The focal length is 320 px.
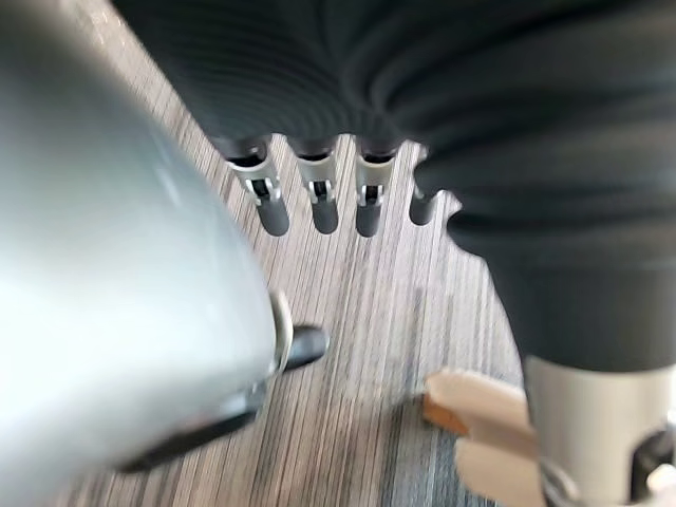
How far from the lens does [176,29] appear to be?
6.3cm

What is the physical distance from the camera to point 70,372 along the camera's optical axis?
9.1cm

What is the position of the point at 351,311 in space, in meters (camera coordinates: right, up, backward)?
(0.008, -0.089, -0.596)

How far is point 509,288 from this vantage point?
70 mm

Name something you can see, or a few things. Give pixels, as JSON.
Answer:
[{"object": "pale bed leg", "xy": [464, 406]}]

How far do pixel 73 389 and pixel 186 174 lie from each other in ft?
0.27

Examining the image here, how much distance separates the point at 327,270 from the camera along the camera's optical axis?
1.962 ft

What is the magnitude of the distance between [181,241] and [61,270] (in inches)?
1.46

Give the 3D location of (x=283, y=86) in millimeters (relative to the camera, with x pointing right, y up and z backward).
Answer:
(-14, 41, -73)

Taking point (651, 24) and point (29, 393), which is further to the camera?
point (29, 393)

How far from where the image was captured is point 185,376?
12.7cm

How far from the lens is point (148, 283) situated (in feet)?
0.35

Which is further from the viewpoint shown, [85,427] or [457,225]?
[85,427]

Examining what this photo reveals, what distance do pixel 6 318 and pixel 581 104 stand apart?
0.13 m

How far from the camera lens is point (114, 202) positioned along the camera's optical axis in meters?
0.10

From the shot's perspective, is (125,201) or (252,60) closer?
(252,60)

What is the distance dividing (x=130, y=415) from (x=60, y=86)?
10.6 cm

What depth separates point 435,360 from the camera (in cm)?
61.6
